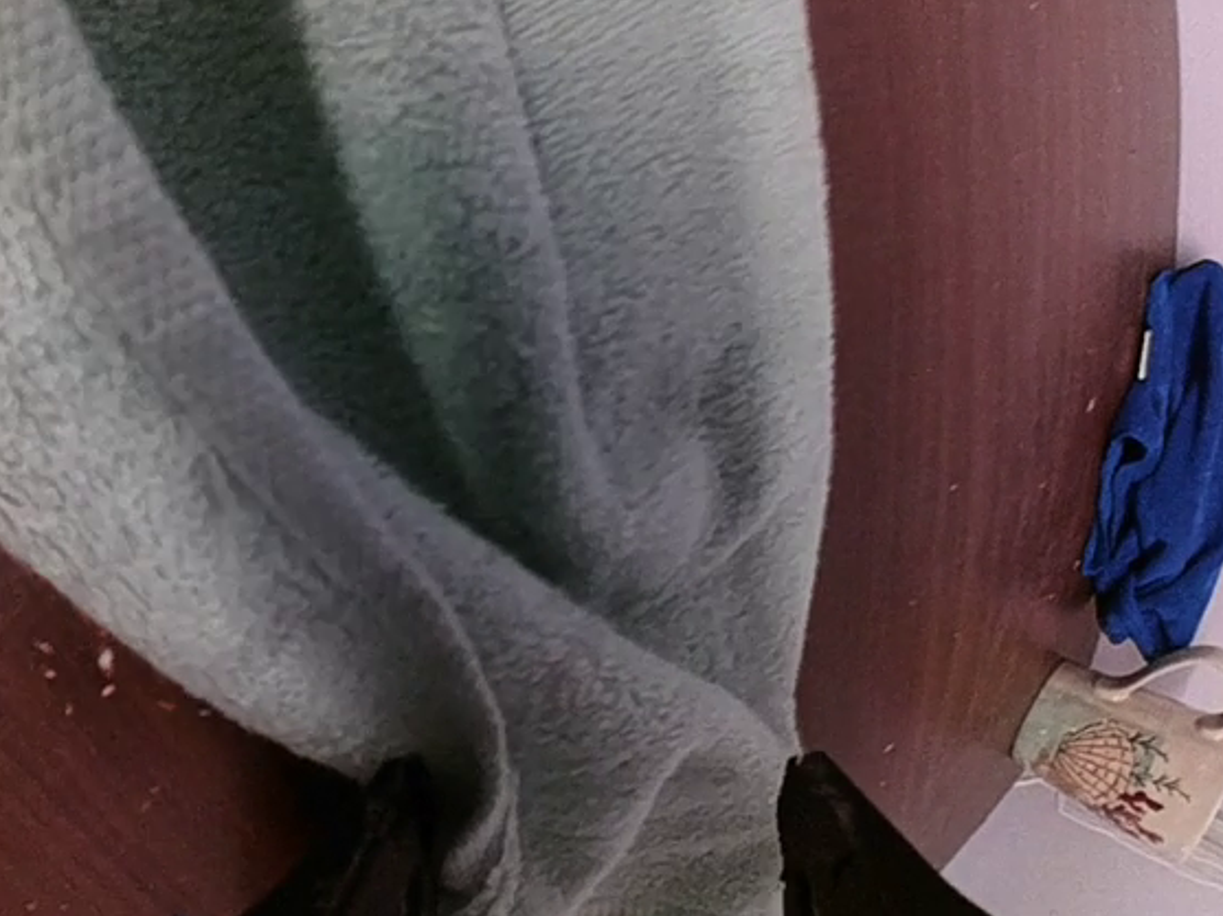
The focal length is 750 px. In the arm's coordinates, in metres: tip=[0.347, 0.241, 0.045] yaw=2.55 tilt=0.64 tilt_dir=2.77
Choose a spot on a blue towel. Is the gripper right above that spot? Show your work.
Blue towel: at (1182, 455)
Spot straight below the gripper: (544, 734)
Gap right in the picture ≈ 0.379 m
Gap up in the picture ≈ -0.046 m (measured parallel to the ground, though from here the point appears above the landing spot)
Picture right, in the arm's axes = (cos(yaw), sin(yaw)) = (cos(2.55), sin(2.55)) = (-0.830, 0.558)
Picture up, in the arm's axes = (-sin(yaw), cos(yaw)) = (-0.558, -0.830)
Move = gap right × picture right + gap up × picture up = 0.379 × (-0.830, 0.558) + (-0.046) × (-0.558, -0.830) = (-0.289, 0.250) m
New position = tip + move = (0.347, 0.241) + (-0.289, 0.250) = (0.058, 0.491) m
Distance to move = √((-0.289)² + 0.250²) = 0.382 m
Lined up (within 0.02 m)? 0.382 ≥ 0.02, so no
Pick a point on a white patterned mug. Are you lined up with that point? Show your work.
White patterned mug: at (1134, 752)
Spot straight below the gripper: (544, 734)
Gap right in the picture ≈ 0.345 m
Gap up in the picture ≈ -0.210 m
Picture right, in the arm's axes = (cos(yaw), sin(yaw)) = (cos(2.55), sin(2.55)) = (-0.830, 0.558)
Picture up, in the arm's axes = (-sin(yaw), cos(yaw)) = (-0.558, -0.830)
Move = gap right × picture right + gap up × picture up = 0.345 × (-0.830, 0.558) + (-0.210) × (-0.558, -0.830) = (-0.169, 0.367) m
New position = tip + move = (0.347, 0.241) + (-0.169, 0.367) = (0.178, 0.608) m
Distance to move = √((-0.169)² + 0.367²) = 0.404 m
Lined up (within 0.02 m)? 0.404 ≥ 0.02, so no
